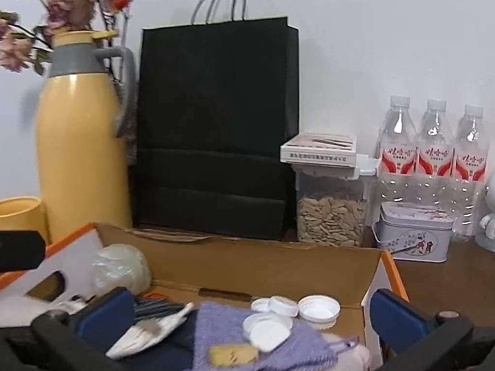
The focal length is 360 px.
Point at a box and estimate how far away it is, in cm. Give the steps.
Location: (324, 149)
Endpoints: (281, 146), (356, 152)
Apparent size = sqrt((356 - 281)^2 + (152 - 146)^2) = 75 px
True size ≈ 9.5 cm
Depth = focal length * true size / apparent size = 360 * 9.5 / 75 = 45.6 cm
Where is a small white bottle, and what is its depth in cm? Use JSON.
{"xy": [435, 138], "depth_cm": 51.1}
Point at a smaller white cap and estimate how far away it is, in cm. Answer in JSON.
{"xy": [397, 100], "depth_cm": 51.5}
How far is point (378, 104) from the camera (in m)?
0.556
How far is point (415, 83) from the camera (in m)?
0.527
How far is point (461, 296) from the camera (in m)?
0.377
